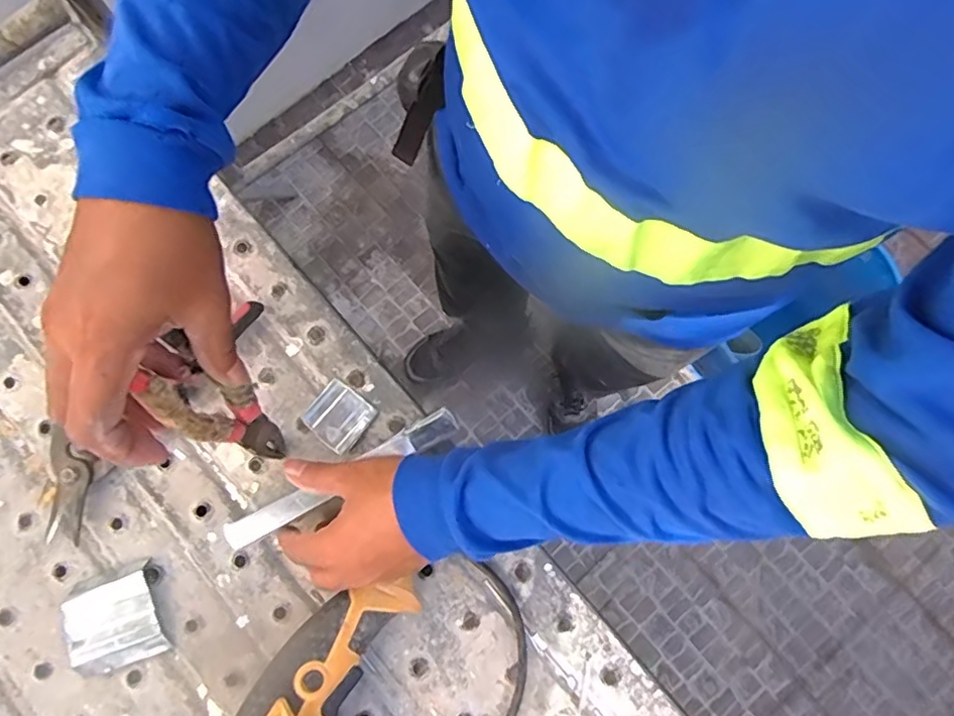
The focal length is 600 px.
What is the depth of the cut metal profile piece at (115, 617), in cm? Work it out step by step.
Edges: (60, 611), (162, 575)
Real size ≈ 8.0 cm
Apparent size = √((162 − 60)² + (611 − 575)²) = 108 px
Depth = focal length × real size / apparent size = 600 × 8.0 / 108 = 44.4 cm
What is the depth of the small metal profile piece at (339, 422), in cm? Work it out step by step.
Edges: (359, 393), (319, 441)
Real size ≈ 4.9 cm
Apparent size = √((359 − 319)² + (441 − 393)²) = 62 px
Depth = focal length × real size / apparent size = 600 × 4.9 / 62 = 47.4 cm
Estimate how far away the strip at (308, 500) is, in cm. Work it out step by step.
Edges: (226, 541), (455, 418)
Real size ≈ 18.3 cm
Apparent size = √((455 − 226)² + (541 − 418)²) = 260 px
Depth = focal length × real size / apparent size = 600 × 18.3 / 260 = 42.2 cm
